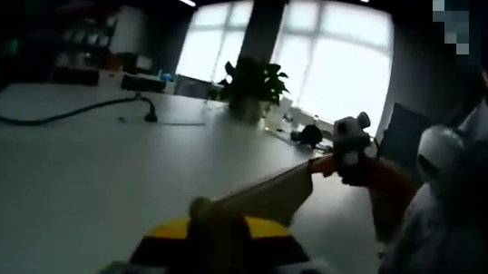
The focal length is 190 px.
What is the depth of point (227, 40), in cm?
319.1
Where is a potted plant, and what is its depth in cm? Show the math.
Position in the image: (253, 85)
Edges: (219, 82), (280, 97)
Span in the image = √((280 − 219)² + (97 − 82)²) = 63 px
True span ≈ 35.6 cm
Depth = focal length × true span ÷ span in the image = 190 × 35.6 ÷ 63 = 107.4 cm
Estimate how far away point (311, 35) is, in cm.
218.3
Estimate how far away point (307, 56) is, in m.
2.272
